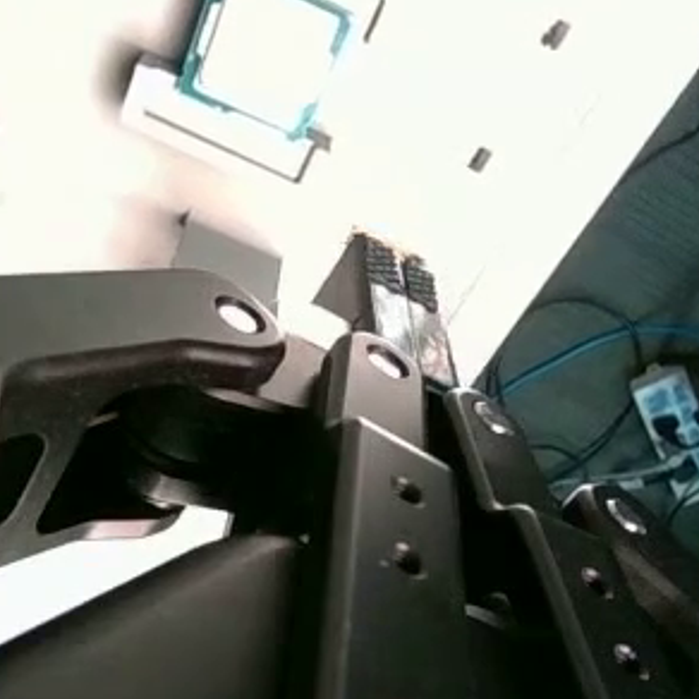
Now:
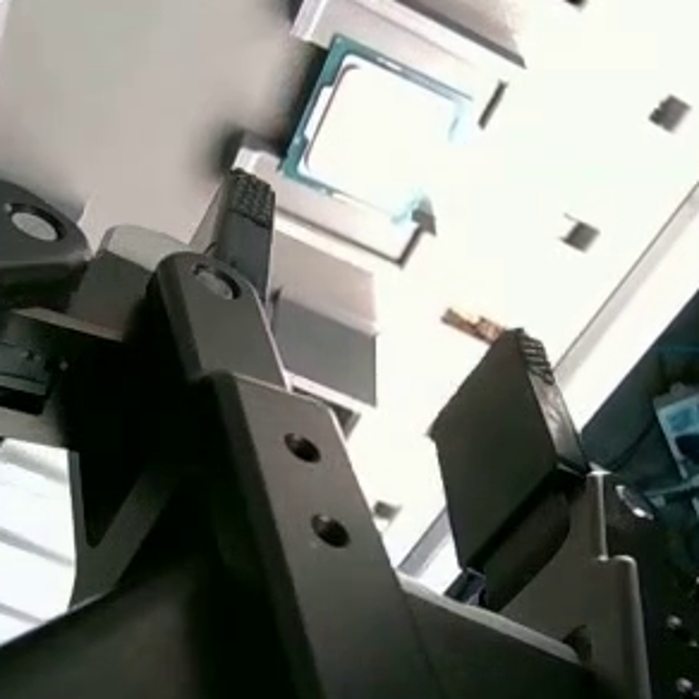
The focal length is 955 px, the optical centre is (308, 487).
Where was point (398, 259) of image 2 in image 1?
[295, 178]
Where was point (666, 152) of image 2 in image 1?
[557, 74]
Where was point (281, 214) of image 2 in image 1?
[181, 133]
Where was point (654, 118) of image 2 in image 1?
[544, 41]
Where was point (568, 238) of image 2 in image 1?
[471, 163]
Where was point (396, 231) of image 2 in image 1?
[291, 148]
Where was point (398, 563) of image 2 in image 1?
hidden
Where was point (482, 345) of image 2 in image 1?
hidden
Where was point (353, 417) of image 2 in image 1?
hidden
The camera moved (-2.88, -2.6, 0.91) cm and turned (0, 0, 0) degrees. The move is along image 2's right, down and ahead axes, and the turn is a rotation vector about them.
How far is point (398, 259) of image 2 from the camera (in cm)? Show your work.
Same point in image 1: (295, 178)
Lens distortion: small
With the camera's turn undone = (295, 178) rotated by (0, 0, 0) degrees = (295, 178)
Shift in x = 295 - 398 = -103 px
Pixels from centre = 295 - 308 = -13 px
Depth = (focal length · move right - pixels from centre · move ahead) / shift = (955 · (-2.88) - (-13) · 0.91) / (-103) = (-2750.4 - (-11.83)) / (-103) = -2738.57 / (-103) = 26.6 cm
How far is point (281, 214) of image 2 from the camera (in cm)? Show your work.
Same point in image 1: (181, 133)
Lens distortion: small
With the camera's turn undone = (181, 133) rotated by (0, 0, 0) degrees = (181, 133)
Shift in x = 181 - 281 = -100 px
Pixels from centre = 181 - 308 = -127 px
Depth = (focal length · move right - pixels from centre · move ahead) / shift = (955 · (-2.88) - (-127) · 0.91) / (-100) = (-2750.4 - (-115.57)) / (-100) = -2634.83 / (-100) = 26.3 cm
